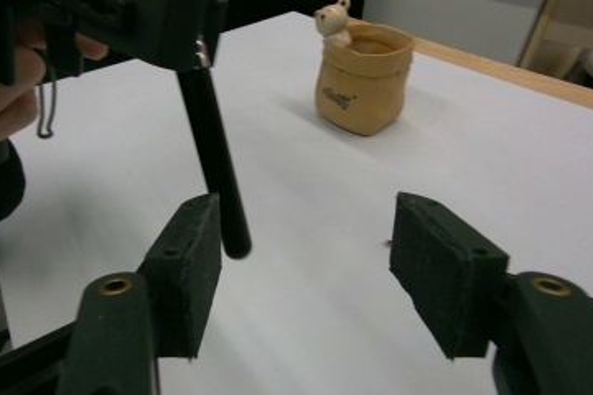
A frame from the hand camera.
> For a 5 cm opening, is the tan cup at (359, 88) narrow enough? Write 1 for yes and 0 for no.
0
> Report the depth value at the tan cup at (359, 88).
30.4 cm
